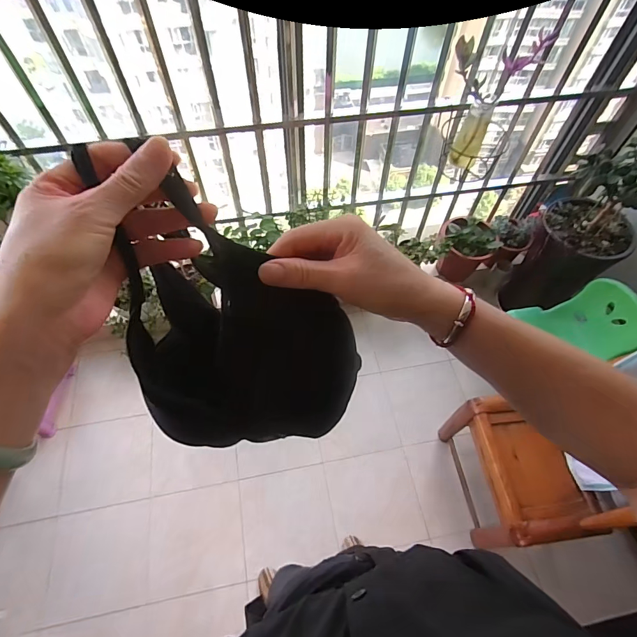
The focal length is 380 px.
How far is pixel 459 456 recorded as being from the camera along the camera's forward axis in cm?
132.2

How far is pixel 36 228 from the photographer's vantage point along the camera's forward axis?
197 mm

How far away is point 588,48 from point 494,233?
1.996ft

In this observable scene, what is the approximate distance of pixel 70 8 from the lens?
776 mm

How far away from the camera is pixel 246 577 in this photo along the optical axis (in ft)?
3.92

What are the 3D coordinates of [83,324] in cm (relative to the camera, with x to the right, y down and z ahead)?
(-13.2, 0.3, 21.4)

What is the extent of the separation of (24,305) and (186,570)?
4.370 ft

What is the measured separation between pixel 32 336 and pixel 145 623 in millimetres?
1368

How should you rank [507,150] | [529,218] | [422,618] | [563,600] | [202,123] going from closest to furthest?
1. [422,618]
2. [202,123]
3. [563,600]
4. [507,150]
5. [529,218]

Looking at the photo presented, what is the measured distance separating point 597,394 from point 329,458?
1193 mm

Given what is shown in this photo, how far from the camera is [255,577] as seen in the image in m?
1.19

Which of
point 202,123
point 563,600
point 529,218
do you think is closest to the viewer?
point 202,123

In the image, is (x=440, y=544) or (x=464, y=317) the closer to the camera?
(x=464, y=317)

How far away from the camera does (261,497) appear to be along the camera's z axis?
4.280 ft

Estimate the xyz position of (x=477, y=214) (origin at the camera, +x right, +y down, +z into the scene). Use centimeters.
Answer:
(62.8, -40.9, 150.9)

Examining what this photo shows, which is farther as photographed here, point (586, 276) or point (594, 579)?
point (586, 276)

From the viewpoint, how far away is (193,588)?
1.19 meters

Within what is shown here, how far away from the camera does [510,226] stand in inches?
61.83

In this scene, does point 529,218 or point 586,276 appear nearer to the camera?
point 586,276

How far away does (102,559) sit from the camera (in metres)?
1.22

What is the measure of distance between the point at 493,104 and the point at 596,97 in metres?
0.43

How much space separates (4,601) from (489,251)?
1965 mm

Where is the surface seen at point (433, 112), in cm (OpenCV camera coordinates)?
(33.9, -60.5, 112.3)
